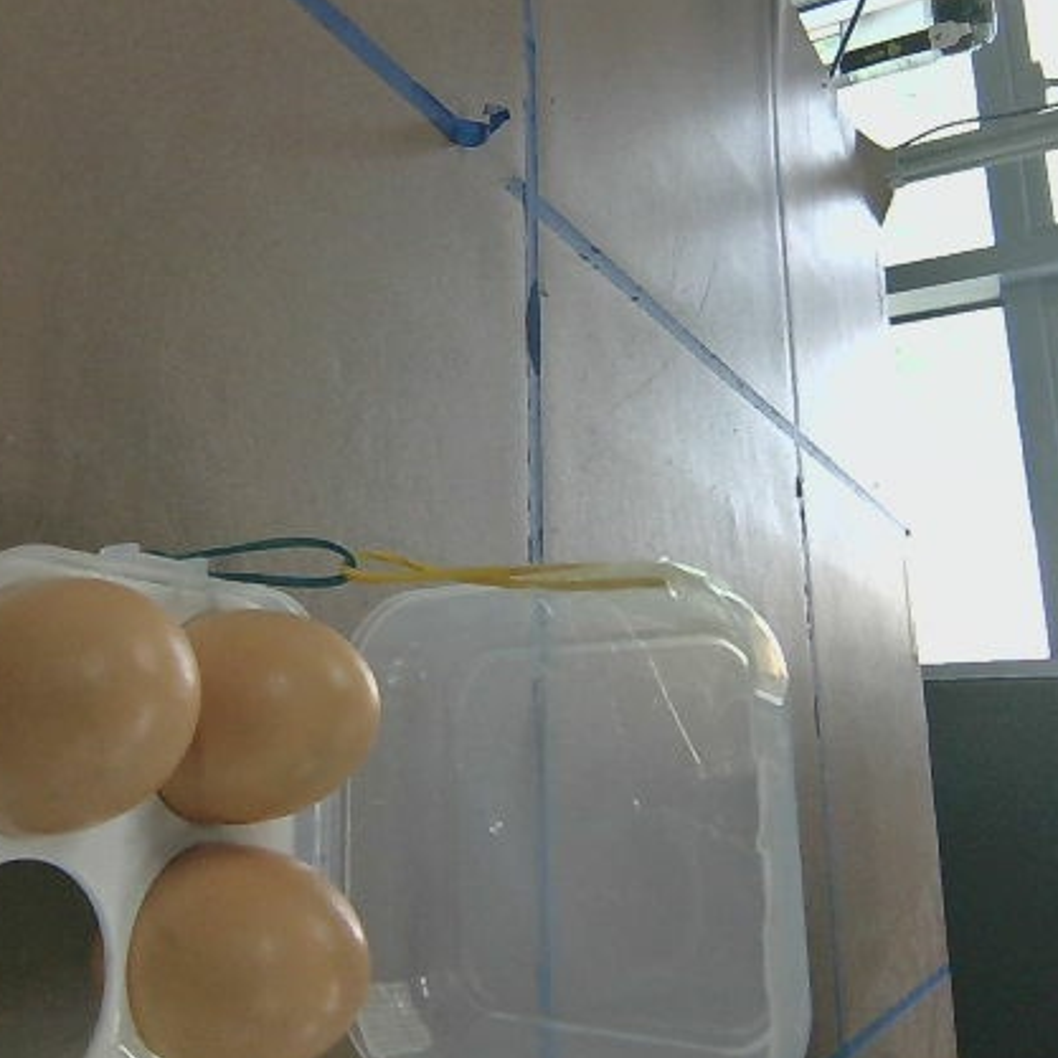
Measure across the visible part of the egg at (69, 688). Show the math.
Real span: about 4.2 cm
Edges: (69, 577), (69, 828)
Apparent span = 828 - 577 = 251 px
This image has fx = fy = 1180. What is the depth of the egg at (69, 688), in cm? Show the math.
Distance = focal length * real span / apparent span = 1180 * 4.2 / 251 = 19.7 cm
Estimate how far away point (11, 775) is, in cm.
18.7
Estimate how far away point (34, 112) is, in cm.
26.4
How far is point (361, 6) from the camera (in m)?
0.391
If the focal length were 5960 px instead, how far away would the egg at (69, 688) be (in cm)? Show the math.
Distance = focal length * real span / apparent span = 5960 * 4.2 / 251 = 99.7 cm
